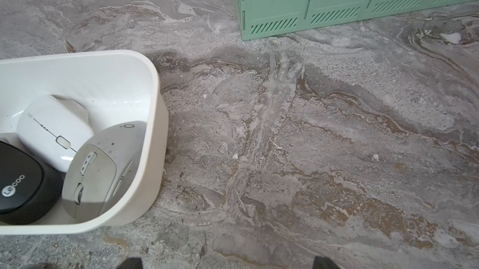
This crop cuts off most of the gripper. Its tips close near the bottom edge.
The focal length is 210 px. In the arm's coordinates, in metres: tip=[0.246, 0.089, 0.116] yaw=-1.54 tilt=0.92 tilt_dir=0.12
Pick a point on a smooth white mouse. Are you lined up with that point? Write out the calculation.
Smooth white mouse: pixel (52, 131)
Where the gripper would land if lowered vertically: (244, 263)
Error right in the image ≈ -0.211 m
Error up in the image ≈ 0.123 m
Image right, in the arm's axes = (cos(yaw), sin(yaw)) = (cos(-1.54), sin(-1.54)) = (0.031, -1.000)
Image up, in the arm's axes = (-sin(yaw), cos(yaw)) = (1.000, 0.031)
Move = error right × image right + error up × image up = -0.211 × (0.031, -1.000) + 0.123 × (1.000, 0.031) = (0.116, 0.215) m
New position = tip + move = (0.246, 0.089) + (0.116, 0.215) = (0.362, 0.304) m
Distance to move = √(0.116² + 0.215²) = 0.244 m
Lined up (within 0.02 m)? 0.244 ≥ 0.02, so no
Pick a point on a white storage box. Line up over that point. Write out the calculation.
White storage box: pixel (111, 80)
Where the gripper would land if lowered vertically: (244, 263)
Error right in the image ≈ -0.152 m
Error up in the image ≈ 0.183 m
Image right, in the arm's axes = (cos(yaw), sin(yaw)) = (cos(-1.54), sin(-1.54)) = (0.031, -1.000)
Image up, in the arm's axes = (-sin(yaw), cos(yaw)) = (1.000, 0.031)
Move = error right × image right + error up × image up = -0.152 × (0.031, -1.000) + 0.183 × (1.000, 0.031) = (0.178, 0.158) m
New position = tip + move = (0.246, 0.089) + (0.178, 0.158) = (0.424, 0.247) m
Distance to move = √(0.178² + 0.158²) = 0.238 m
Lined up before the move (within 0.02 m)? 0.238 ≥ 0.02, so no
